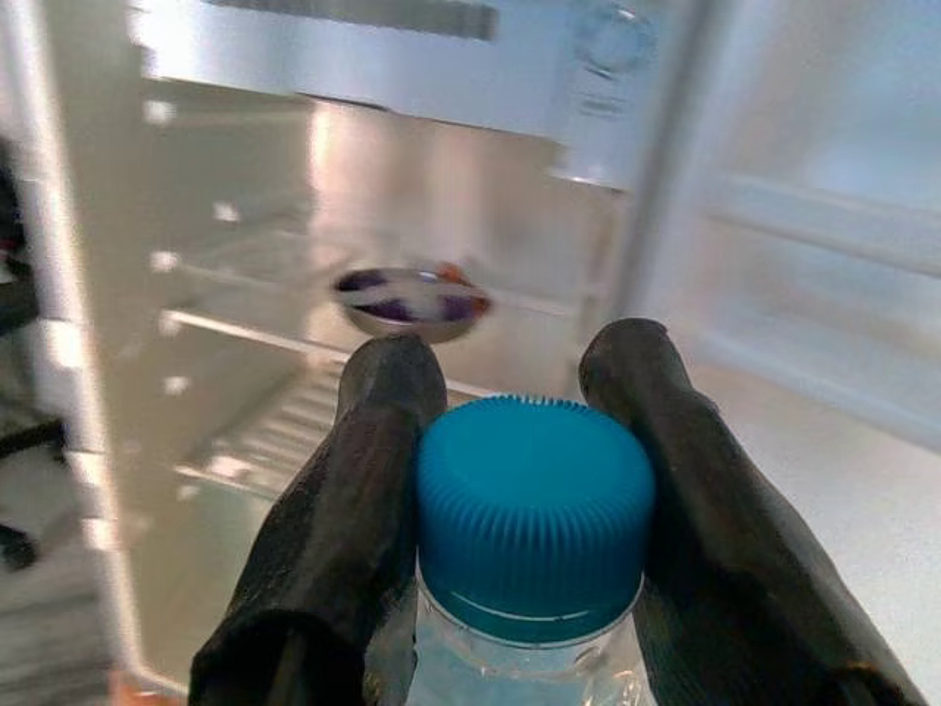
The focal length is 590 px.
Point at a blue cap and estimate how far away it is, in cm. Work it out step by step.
Pixel: (537, 486)
Edges: (535, 400), (535, 642)
Size in the image = 642 - 400 = 242 px
Real size ≈ 2.9 cm
Distance from the camera = focal length * real size / size in the image = 590 * 2.9 / 242 = 7.1 cm
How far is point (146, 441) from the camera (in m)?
0.55
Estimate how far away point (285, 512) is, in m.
0.06
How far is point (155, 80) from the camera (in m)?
0.46
